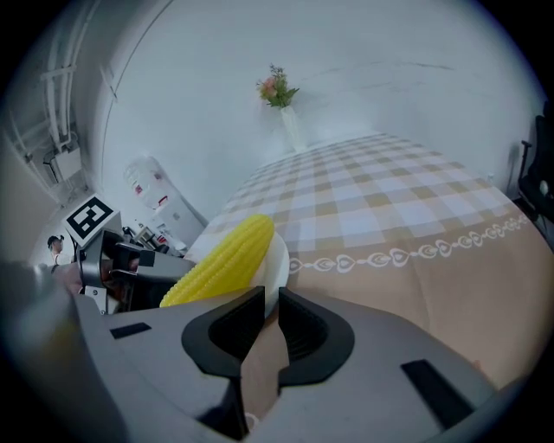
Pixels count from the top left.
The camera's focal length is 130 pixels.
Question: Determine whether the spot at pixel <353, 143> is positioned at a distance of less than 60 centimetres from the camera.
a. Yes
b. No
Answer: a

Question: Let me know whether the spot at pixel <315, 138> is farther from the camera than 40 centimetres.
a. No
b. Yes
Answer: b

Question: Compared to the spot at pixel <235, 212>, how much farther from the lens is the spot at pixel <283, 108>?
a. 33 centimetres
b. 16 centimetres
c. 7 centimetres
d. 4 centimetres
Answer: b

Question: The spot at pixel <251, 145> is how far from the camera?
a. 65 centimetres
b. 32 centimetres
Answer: a

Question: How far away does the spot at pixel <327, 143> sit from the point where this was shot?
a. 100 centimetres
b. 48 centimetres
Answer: b

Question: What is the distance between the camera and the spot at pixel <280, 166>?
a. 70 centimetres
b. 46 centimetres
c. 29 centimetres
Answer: b

